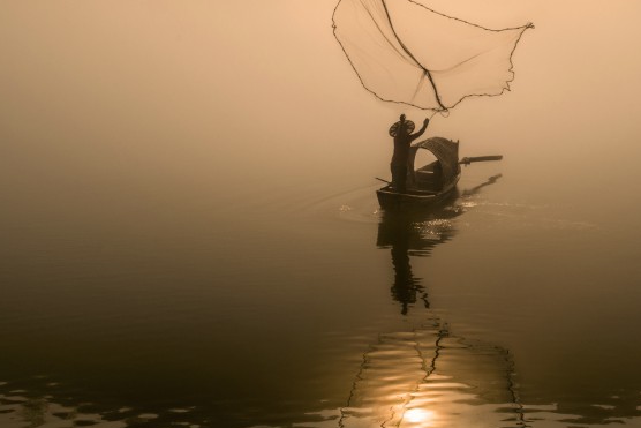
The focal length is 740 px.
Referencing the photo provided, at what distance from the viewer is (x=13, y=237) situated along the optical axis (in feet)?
97.8

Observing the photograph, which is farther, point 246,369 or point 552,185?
point 552,185

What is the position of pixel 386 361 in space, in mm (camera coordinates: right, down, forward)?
(1534, 3409, 17162)

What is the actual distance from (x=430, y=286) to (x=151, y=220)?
14.8 metres

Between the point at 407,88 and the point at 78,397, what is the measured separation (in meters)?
16.5

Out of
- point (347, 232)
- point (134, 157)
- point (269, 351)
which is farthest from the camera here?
point (134, 157)

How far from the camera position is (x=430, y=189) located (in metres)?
31.9

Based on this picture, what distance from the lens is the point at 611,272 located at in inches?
926

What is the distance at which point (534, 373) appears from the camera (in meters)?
16.3

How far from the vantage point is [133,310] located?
20569mm

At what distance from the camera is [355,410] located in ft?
48.2

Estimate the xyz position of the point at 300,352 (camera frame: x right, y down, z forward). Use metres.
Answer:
(-0.48, 3.29, 17.70)

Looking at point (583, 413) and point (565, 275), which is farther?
point (565, 275)

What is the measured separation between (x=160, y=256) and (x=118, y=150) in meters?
37.9

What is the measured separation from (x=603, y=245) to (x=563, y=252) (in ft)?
6.63

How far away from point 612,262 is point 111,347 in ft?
53.6

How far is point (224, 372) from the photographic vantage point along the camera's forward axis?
16.7 metres

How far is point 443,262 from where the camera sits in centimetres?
2493

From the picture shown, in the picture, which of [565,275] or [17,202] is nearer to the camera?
[565,275]

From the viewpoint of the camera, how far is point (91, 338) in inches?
735

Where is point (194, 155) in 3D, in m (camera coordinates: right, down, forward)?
(-9.73, -4.54, 57.60)

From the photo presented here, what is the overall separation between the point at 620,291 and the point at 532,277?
8.80 feet

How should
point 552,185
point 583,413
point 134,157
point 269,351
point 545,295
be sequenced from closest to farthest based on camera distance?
point 583,413 → point 269,351 → point 545,295 → point 552,185 → point 134,157
